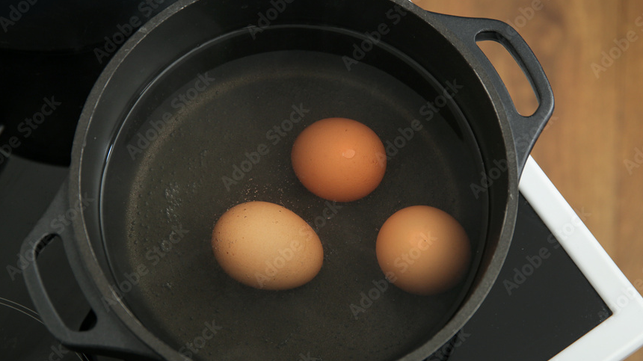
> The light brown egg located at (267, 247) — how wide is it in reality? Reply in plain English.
45 mm, roughly.
